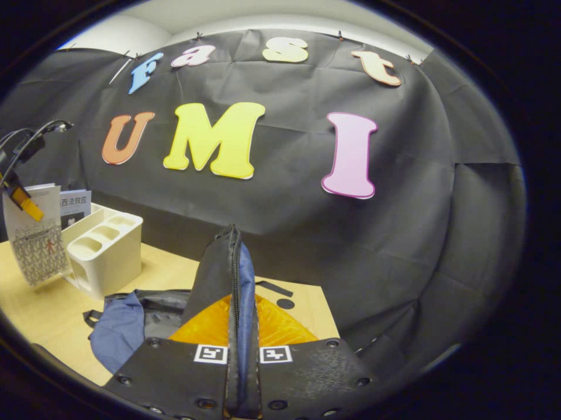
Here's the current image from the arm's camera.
1. depth of the surface at (110, 216)
Reply in plain English.
It's about 40.6 cm away.
2. Report the point-to-point distance between the surface at (357, 116) and the surface at (385, 322). Reply in plain English.
The distance is about 81.7 cm.
3. Depth to the surface at (252, 108), please. Reply in plain English.
It's roughly 56.2 cm from the lens.
4. depth of the surface at (385, 322)
Reply in plain English.
It's about 53.2 cm away.
5. I'd like the distance from the camera to the surface at (125, 160). Reply in plain English.
The camera is 59.1 cm from the surface at (125, 160).
6. What's the camera's distance to the surface at (255, 157)? Reply in plain English.
Around 57.1 cm.
7. Distance from camera to the surface at (367, 241): does it exceed 80 cm? Answer yes or no.
No.
